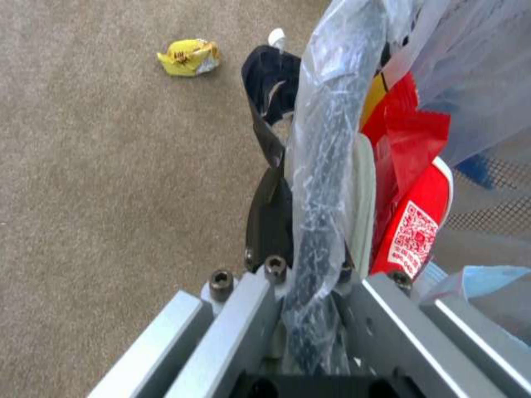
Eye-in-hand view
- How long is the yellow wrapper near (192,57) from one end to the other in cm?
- About 9.5 cm.
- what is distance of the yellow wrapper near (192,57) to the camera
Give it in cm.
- About 43.1 cm.
